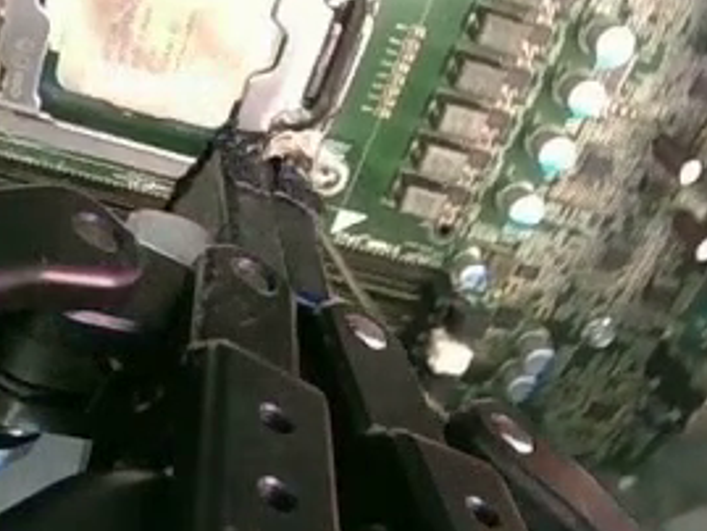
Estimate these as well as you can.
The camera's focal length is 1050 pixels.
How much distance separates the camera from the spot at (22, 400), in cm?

It's about 10.3cm away.

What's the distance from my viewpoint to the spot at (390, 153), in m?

Estimated at 0.243m.

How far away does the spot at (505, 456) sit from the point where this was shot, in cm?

11.6cm, roughly.

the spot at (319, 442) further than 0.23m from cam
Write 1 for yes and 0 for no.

0

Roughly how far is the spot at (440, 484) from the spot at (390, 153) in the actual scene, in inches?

roughly 6.0in

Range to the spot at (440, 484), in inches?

3.8in or so.

